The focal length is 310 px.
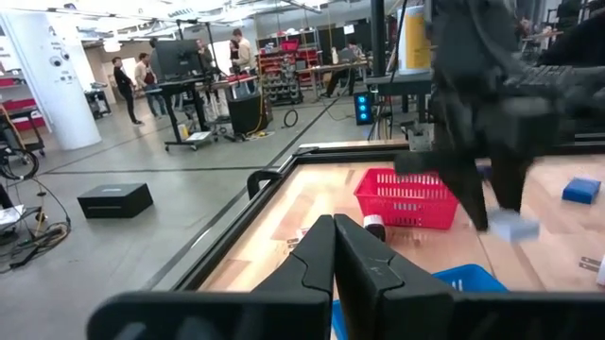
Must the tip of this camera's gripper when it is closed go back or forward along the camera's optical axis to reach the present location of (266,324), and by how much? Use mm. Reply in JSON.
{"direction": "back", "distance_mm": 74}

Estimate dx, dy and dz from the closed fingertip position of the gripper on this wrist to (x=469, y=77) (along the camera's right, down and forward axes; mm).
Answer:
(135, -103, 158)

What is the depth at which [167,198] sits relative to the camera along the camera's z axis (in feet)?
9.237

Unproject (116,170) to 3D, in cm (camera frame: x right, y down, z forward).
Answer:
(-236.3, -2.8, 380.9)

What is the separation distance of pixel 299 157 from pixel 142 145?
15.271 feet

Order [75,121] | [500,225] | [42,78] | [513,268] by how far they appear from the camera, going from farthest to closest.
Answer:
1. [75,121]
2. [42,78]
3. [513,268]
4. [500,225]

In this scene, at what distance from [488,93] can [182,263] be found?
1952mm

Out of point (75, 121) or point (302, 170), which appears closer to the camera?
point (302, 170)

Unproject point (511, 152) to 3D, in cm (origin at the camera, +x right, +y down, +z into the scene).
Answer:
(19.9, -2.0, 29.3)

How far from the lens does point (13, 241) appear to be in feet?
7.740

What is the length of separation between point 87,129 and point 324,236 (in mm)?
5881

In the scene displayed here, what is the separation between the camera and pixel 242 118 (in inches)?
167.42

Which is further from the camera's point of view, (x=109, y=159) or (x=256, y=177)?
(x=109, y=159)

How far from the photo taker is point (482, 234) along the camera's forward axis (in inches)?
16.70

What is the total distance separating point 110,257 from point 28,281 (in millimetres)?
459

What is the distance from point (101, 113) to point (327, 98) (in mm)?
4135

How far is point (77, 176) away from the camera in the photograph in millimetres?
3774

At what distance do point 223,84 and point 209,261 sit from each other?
4.329m

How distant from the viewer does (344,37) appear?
508.8 cm

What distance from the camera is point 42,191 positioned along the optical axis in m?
3.249

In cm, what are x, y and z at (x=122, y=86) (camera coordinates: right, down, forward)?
(-305.8, -144.5, 507.5)

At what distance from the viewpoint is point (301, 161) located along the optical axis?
0.791m

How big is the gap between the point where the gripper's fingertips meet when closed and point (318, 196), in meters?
0.498

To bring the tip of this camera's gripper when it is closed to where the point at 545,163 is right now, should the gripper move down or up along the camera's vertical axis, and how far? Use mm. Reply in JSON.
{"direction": "up", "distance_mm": 37}

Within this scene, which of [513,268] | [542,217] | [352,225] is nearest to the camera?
[352,225]

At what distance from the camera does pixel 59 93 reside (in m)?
4.447
